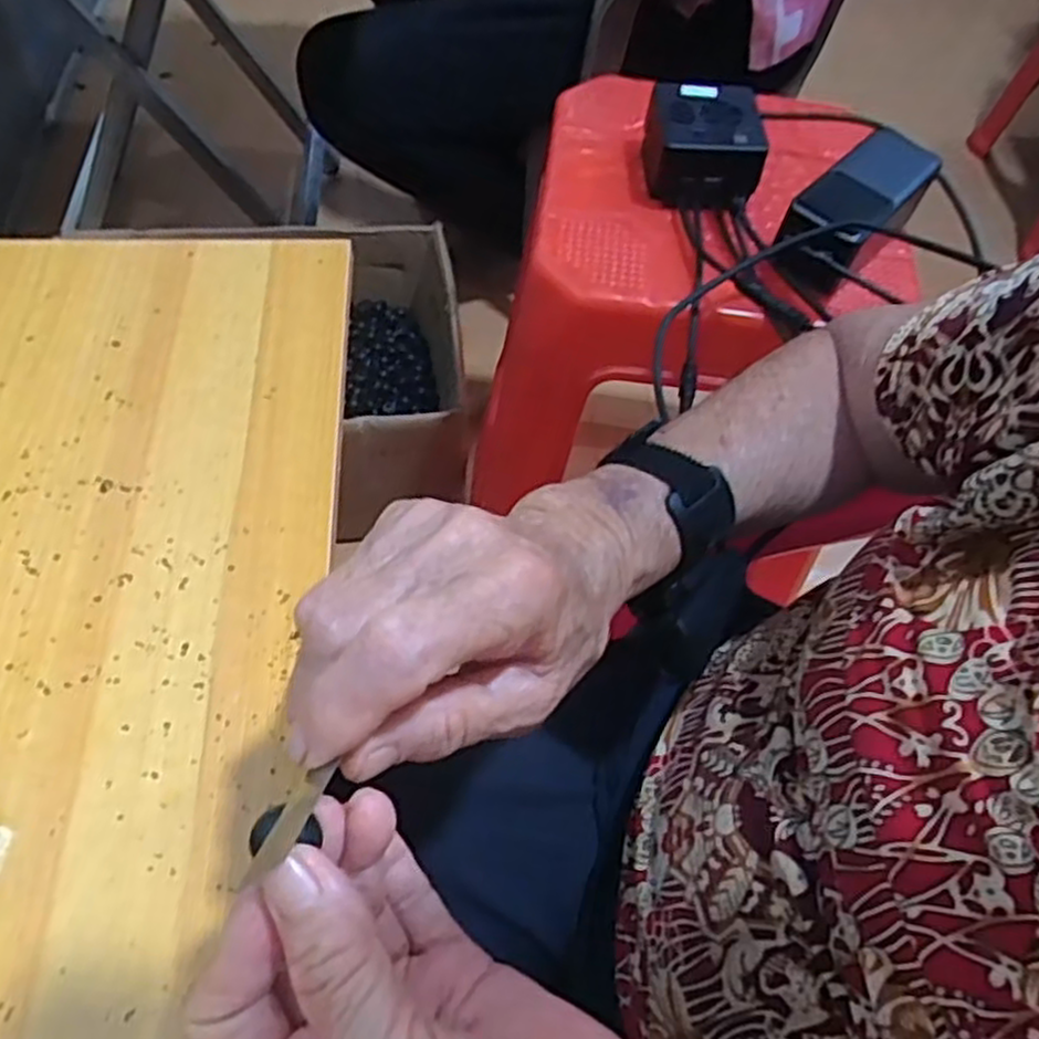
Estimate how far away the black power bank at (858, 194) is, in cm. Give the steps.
Edge pixels: (790, 270), (918, 145)
True size ~ 12.3 cm
Size in the image = sqrt((918 - 790)**2 + (270 - 145)**2) = 179 px
Focal length ~ 810 px
Depth = focal length * true size / size in the image = 810 * 12.3 / 179 = 55.7 cm
